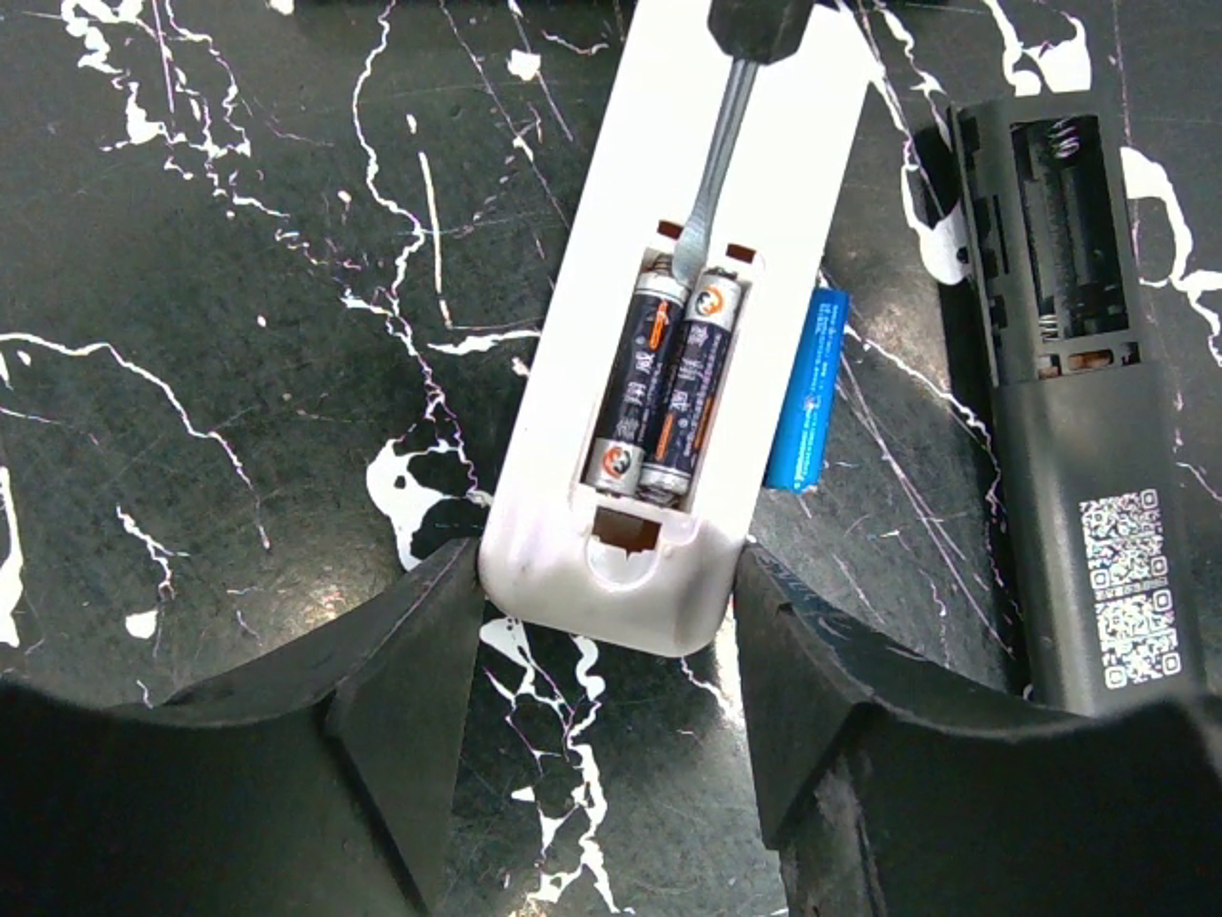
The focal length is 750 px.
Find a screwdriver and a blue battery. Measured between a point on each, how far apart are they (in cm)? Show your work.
Screwdriver: pixel (757, 33), depth ~ 13.3 cm
Blue battery: pixel (795, 467), depth ~ 15.2 cm
Difference in the image plane ~ 7.9 cm
Depth difference = 15.2 - 13.3 = 1.9 cm
Straight-line distance = sqrt(difference in the image plane**2 + depth difference**2) = sqrt(7.9**2 + 1.9**2) = 8.1 cm
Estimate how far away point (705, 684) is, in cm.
16.0
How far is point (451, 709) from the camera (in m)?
0.120
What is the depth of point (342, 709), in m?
0.072
